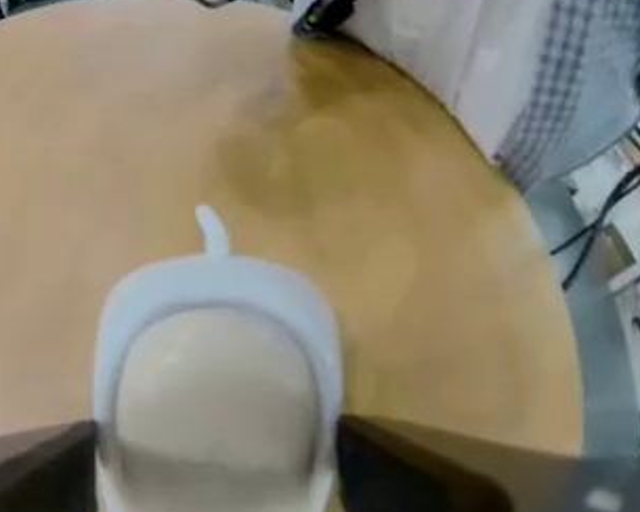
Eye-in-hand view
How far is the point at (x=422, y=280) to the point at (x=99, y=227) in centimetres?
roughly 18.3 centimetres
What distance is the point at (x=51, y=177) from the camera at in centimetres?
14.2 centimetres or so.
I'd like to know the distance between the point at (x=30, y=171) and the point at (x=475, y=418). Answer in centimetres.
Roughly 29.6 centimetres.
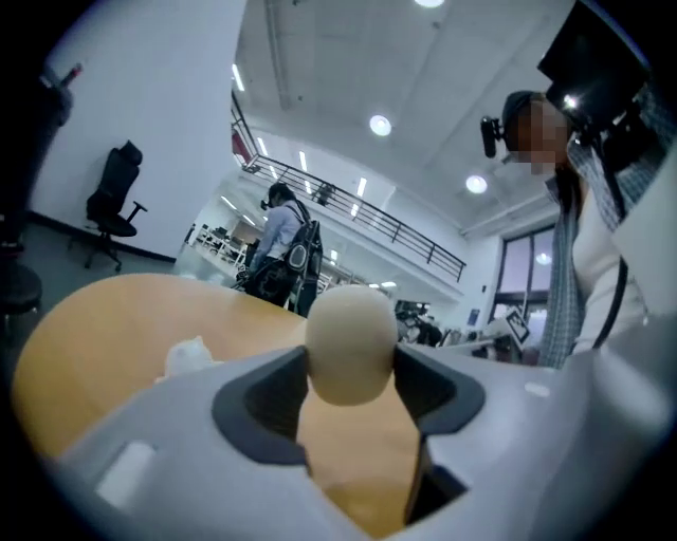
How far is the point at (x=463, y=271) to the point at (x=463, y=189) in centimetres?
roughly 245.1 centimetres
What distance is the point at (x=224, y=182) from the camera at in centimetres?
343.4 centimetres or so.
I'd like to know the distance between the point at (x=209, y=313) and the point at (x=460, y=380). Answer in centimetres.
Roughly 48.5 centimetres.
